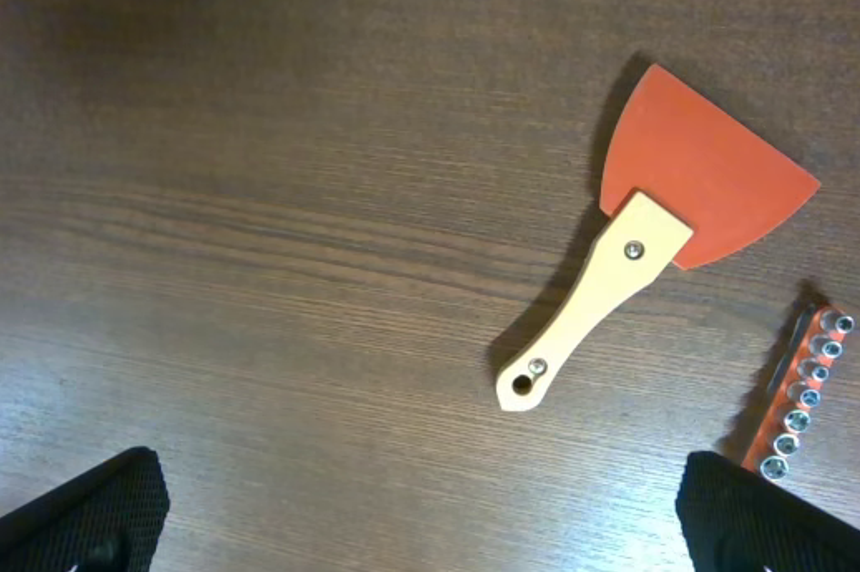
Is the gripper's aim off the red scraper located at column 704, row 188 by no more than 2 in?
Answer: Nope
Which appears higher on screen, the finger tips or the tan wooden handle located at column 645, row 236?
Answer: The tan wooden handle located at column 645, row 236
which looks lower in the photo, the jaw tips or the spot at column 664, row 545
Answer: The spot at column 664, row 545
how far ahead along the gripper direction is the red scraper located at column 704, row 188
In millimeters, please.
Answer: 187 mm
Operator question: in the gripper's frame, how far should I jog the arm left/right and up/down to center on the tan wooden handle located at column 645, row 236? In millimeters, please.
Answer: 112 mm right, 20 mm down
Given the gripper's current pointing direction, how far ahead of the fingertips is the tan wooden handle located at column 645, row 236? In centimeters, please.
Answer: 18.0 cm
